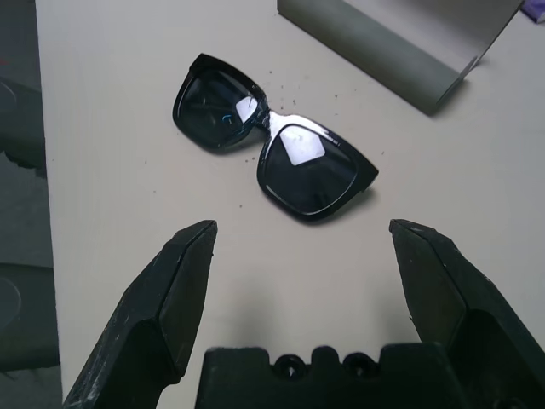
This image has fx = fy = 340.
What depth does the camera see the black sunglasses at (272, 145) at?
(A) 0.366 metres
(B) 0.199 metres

(B) 0.199 metres

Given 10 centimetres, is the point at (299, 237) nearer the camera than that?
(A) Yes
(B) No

(B) No

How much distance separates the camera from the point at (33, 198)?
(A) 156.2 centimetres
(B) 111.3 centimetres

(B) 111.3 centimetres

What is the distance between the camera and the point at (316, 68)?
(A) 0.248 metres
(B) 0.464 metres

(A) 0.248 metres

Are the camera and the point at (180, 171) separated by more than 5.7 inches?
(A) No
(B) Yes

(B) Yes

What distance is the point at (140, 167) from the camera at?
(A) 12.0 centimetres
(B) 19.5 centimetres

(B) 19.5 centimetres

